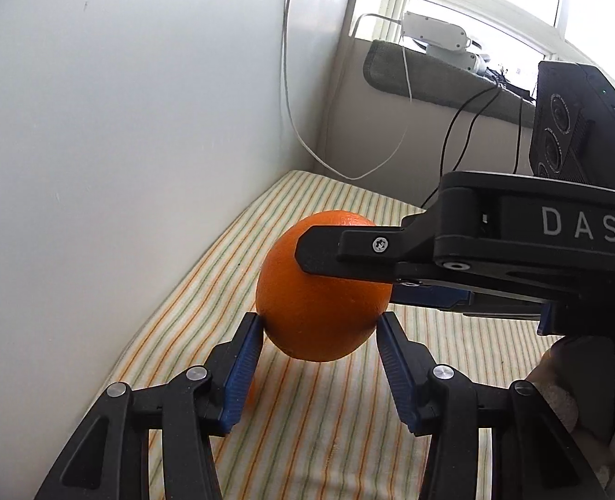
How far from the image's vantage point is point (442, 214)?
0.059 m

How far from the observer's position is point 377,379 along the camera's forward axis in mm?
161

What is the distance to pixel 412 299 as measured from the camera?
142 mm

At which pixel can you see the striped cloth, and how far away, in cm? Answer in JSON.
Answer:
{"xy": [326, 446], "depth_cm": 12.5}

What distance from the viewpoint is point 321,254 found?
0.104 m

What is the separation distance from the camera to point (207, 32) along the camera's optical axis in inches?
4.72

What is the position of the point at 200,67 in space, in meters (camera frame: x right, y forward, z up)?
(-0.064, 0.132, 0.106)

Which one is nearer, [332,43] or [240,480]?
[240,480]

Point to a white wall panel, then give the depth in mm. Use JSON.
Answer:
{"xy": [119, 124], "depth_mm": 97}

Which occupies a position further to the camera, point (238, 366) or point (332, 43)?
point (332, 43)

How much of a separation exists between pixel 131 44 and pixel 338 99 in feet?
1.297

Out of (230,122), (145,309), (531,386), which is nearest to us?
(531,386)

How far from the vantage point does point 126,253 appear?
0.437 feet

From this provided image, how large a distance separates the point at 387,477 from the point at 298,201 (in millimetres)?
261

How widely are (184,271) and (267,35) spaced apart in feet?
0.655

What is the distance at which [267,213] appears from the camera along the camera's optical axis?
0.274m

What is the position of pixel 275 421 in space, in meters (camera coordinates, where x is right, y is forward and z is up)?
(-0.018, 0.133, -0.093)

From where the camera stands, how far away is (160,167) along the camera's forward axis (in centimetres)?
14.0

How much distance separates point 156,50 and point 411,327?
236 millimetres
